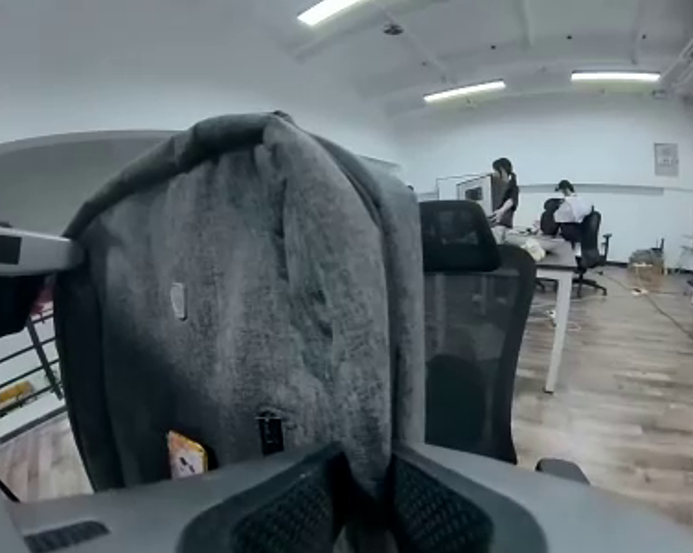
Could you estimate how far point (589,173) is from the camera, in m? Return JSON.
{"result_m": 3.908}
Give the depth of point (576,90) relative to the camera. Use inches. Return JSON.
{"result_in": 144.9}
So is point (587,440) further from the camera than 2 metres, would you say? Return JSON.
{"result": false}
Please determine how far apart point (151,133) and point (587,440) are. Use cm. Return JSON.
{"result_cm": 425.5}
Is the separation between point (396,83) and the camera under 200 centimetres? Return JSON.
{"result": false}
